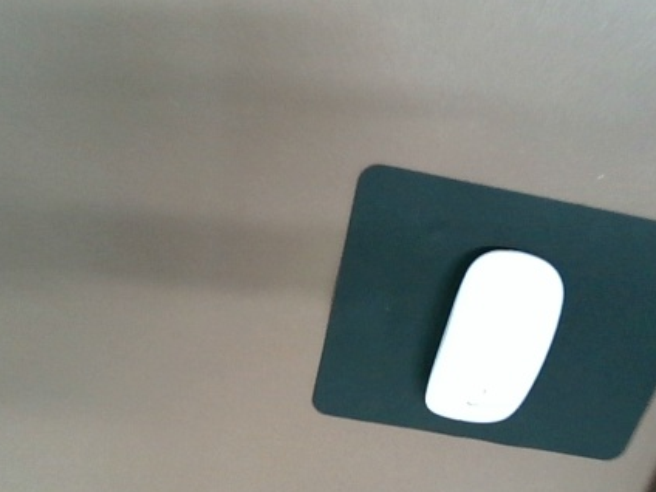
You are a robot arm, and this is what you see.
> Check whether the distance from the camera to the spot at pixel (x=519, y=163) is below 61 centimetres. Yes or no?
yes
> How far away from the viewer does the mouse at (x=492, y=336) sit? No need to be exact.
33 centimetres
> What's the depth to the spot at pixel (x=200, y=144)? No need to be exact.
31 centimetres
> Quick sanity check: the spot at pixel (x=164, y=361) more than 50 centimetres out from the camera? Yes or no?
no
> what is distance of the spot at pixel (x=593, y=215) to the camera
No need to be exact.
32 centimetres
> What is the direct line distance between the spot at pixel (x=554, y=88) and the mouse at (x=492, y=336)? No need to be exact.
13 centimetres
